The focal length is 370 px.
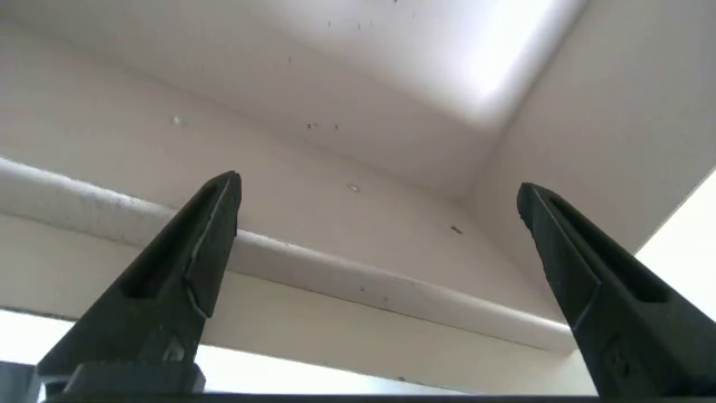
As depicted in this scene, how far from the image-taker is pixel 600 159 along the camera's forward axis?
199mm

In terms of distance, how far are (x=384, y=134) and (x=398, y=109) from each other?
0.021 meters

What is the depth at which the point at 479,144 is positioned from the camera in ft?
0.920

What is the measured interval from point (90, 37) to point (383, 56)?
0.171m

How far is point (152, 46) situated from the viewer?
0.211 metres

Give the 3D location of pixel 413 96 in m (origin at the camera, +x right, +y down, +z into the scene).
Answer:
(0.040, -0.072, 0.256)

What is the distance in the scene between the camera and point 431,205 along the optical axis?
257 mm

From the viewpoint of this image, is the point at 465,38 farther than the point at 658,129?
Yes

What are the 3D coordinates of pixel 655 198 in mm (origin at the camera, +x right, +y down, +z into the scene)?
(140, -1, 169)

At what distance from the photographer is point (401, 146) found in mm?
271

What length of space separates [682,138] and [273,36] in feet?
0.723

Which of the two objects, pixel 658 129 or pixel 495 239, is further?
pixel 495 239

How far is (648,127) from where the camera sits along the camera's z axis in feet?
0.597

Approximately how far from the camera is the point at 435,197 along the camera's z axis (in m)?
0.282

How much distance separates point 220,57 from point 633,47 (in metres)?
0.239

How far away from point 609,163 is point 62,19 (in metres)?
0.306

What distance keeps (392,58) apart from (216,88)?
11.5cm

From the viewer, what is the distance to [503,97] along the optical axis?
10.51 inches

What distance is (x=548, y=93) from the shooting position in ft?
0.812

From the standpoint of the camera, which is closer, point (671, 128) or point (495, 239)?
point (671, 128)

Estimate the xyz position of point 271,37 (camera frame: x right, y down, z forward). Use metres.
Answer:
(-0.052, -0.099, 0.222)
